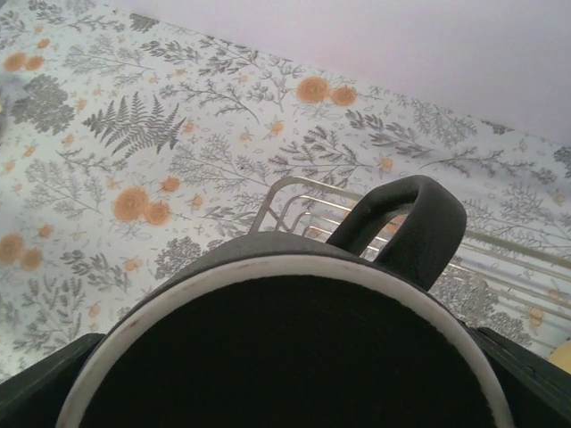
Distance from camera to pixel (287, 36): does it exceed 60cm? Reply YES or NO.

NO

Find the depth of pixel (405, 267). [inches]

3.3in

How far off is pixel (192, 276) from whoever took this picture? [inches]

2.6in

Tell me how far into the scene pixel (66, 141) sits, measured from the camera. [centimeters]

52.5cm

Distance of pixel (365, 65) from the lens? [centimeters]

44.1cm

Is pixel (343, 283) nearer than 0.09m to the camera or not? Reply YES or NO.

YES

